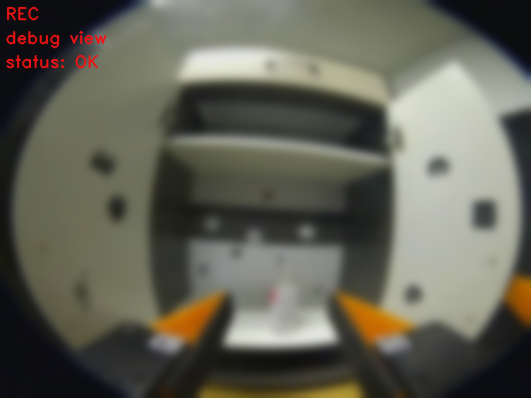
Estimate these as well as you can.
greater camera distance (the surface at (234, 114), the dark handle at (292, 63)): surface at (234, 114)
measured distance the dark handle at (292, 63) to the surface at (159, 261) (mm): 580
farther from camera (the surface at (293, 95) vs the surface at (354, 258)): surface at (354, 258)
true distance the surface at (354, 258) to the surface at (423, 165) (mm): 349
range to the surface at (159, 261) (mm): 350
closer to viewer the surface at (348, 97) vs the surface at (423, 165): surface at (423, 165)
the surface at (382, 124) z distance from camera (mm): 385
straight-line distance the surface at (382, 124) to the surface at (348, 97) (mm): 112
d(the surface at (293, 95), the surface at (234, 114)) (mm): 211
